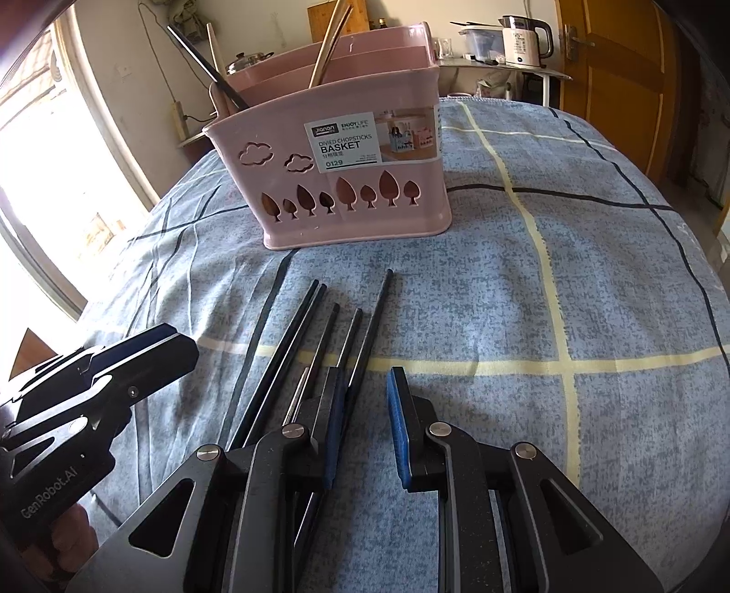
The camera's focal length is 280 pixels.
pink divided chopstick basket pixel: (346, 168)
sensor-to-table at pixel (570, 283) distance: 0.131 meters.
